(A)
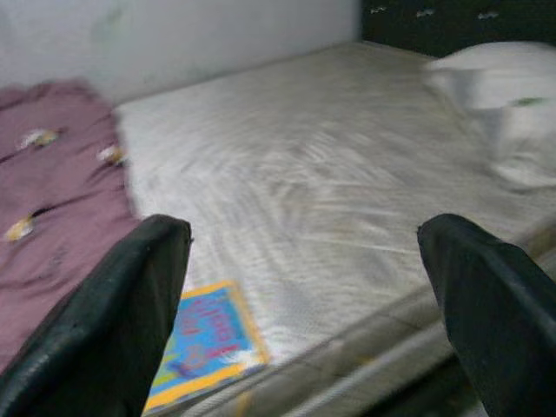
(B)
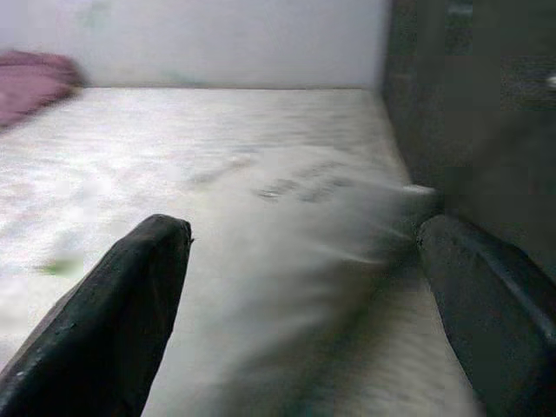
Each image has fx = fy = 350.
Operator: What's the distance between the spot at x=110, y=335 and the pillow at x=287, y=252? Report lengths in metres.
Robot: The spot at x=110, y=335 and the pillow at x=287, y=252 are 0.336m apart.
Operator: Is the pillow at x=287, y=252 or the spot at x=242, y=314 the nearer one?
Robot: Between the pillow at x=287, y=252 and the spot at x=242, y=314, the lens is nearest to the spot at x=242, y=314.
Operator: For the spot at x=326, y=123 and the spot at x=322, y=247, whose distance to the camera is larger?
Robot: As for the spot at x=326, y=123 and the spot at x=322, y=247, the farther away is the spot at x=326, y=123.
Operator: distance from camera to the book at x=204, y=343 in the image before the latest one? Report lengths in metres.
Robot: The distance from the camera to the book at x=204, y=343 in the image before the latest one is 0.488m.
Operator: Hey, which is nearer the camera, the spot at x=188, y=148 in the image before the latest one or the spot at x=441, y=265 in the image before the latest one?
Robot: For the spot at x=188, y=148 in the image before the latest one versus the spot at x=441, y=265 in the image before the latest one, closer to the camera is the spot at x=441, y=265 in the image before the latest one.
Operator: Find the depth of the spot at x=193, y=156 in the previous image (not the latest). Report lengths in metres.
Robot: The spot at x=193, y=156 in the previous image (not the latest) has a depth from the camera of 0.957m.
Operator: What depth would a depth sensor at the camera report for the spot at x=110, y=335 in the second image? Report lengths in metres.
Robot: The camera is separated from the spot at x=110, y=335 in the second image by 0.060m.
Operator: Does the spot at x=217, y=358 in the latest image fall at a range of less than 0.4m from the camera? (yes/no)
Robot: Yes.
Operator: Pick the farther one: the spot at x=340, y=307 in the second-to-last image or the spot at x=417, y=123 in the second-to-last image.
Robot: Between the spot at x=340, y=307 in the second-to-last image and the spot at x=417, y=123 in the second-to-last image, the more distant from the lens is the spot at x=417, y=123 in the second-to-last image.
